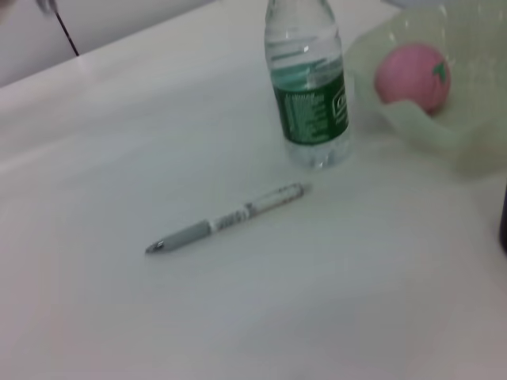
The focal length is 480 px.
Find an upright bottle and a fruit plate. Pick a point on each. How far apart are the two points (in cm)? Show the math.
Upright bottle: at (308, 96), depth: about 38.2 cm
Fruit plate: at (444, 134), depth: about 36.9 cm
Offset across the image: about 10.7 cm
Depth offset = 38.2 - 36.9 = 1.3 cm
Straight-line distance = sqrt(offset across the image^2 + depth offset^2) = sqrt(10.7^2 + 1.3^2) = 10.8 cm
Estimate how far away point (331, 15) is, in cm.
36.5
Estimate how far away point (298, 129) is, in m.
0.406
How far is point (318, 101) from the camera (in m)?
0.385
